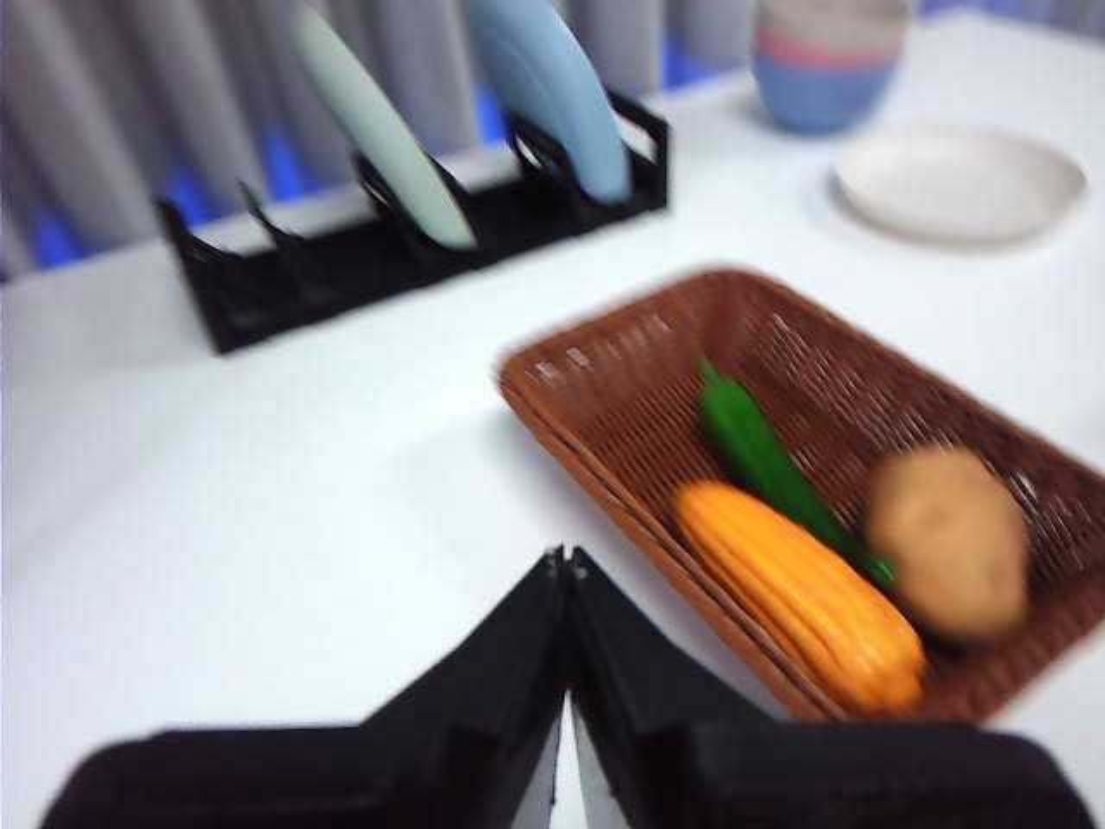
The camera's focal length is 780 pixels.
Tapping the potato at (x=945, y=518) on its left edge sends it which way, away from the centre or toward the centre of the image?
away from the centre
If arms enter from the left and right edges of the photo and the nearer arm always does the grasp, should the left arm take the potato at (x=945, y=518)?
no
